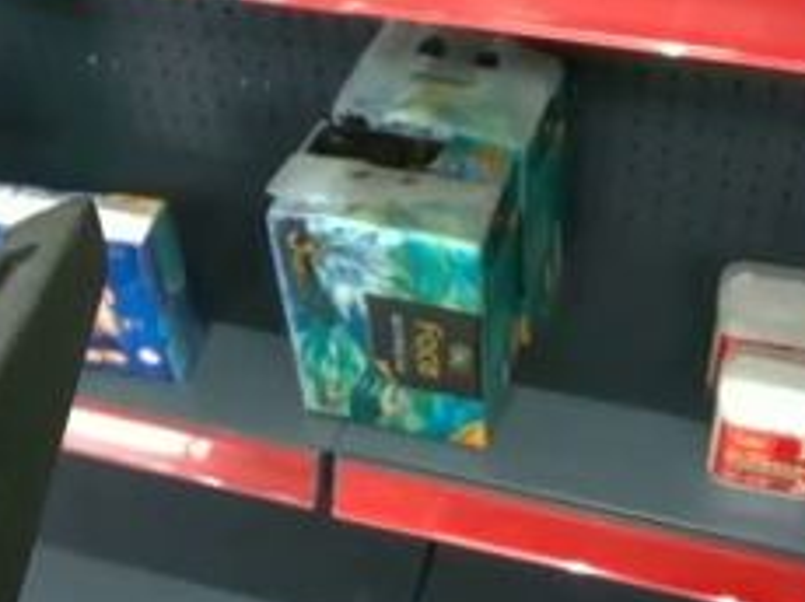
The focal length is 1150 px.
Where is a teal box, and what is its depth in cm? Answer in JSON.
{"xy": [390, 204], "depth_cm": 65.9}
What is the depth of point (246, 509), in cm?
111.6
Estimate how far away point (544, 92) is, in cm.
73.9
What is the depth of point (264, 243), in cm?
90.8
